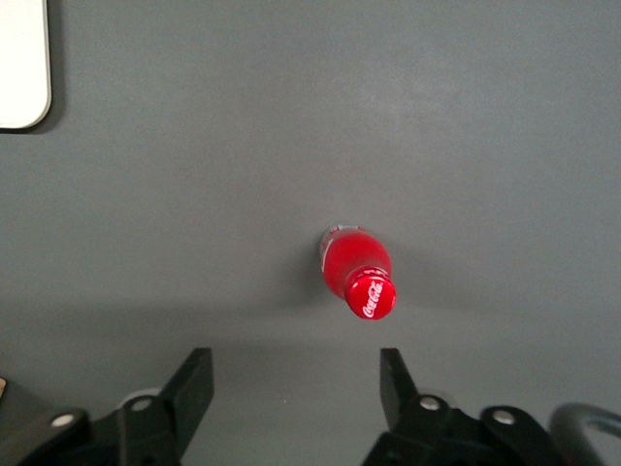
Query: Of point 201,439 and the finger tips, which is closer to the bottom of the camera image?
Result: point 201,439
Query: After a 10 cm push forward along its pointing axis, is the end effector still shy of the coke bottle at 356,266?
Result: no
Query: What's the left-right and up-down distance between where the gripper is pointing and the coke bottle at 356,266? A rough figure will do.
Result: 4 cm to the right and 2 cm up
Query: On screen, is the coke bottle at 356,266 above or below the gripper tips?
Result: above
